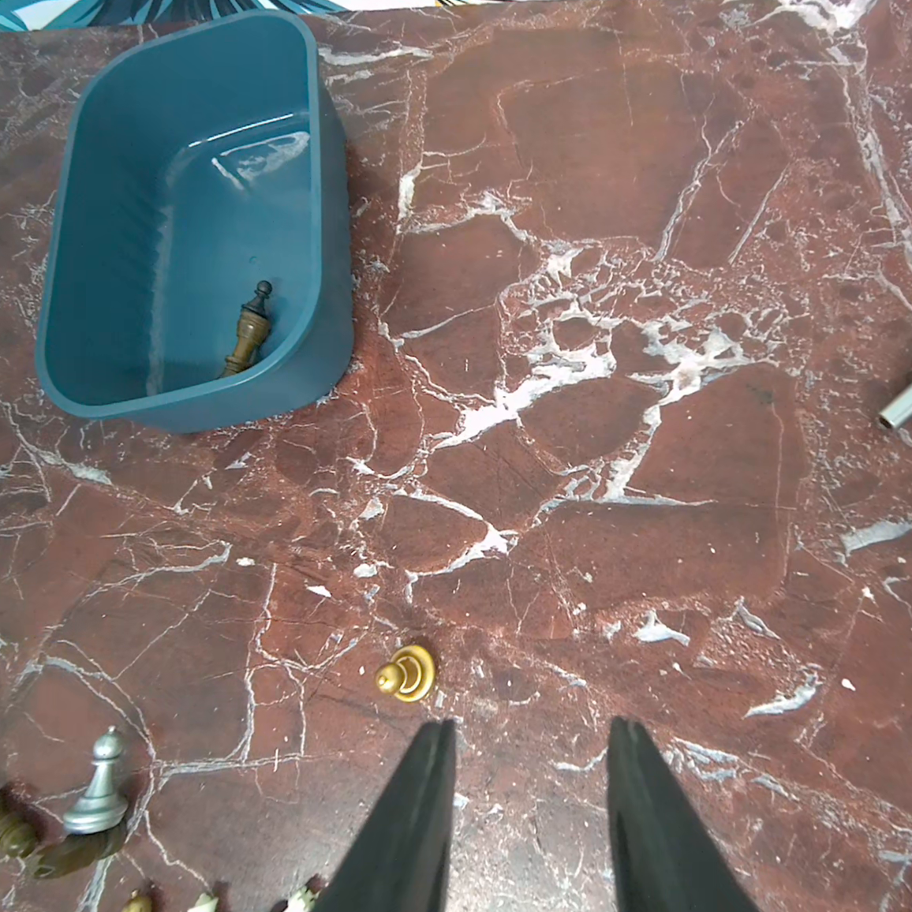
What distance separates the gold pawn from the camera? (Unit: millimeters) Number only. 263
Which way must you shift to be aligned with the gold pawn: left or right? left
